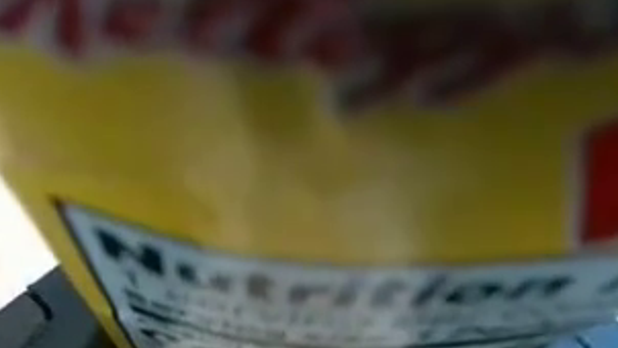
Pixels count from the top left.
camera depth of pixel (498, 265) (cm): 5
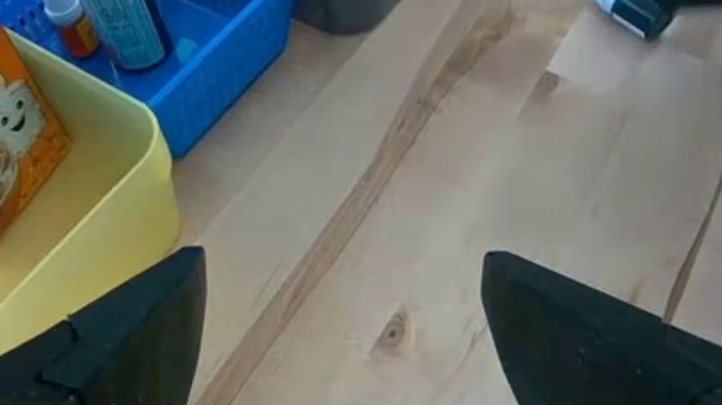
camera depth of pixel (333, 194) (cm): 26
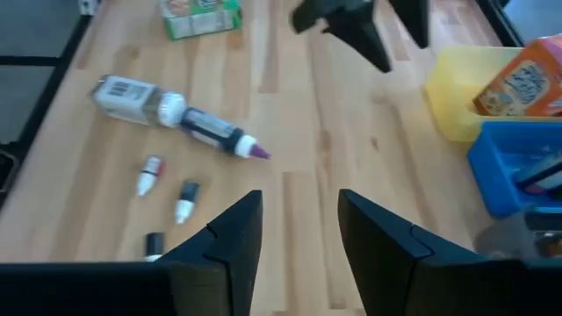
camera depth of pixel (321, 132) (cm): 40
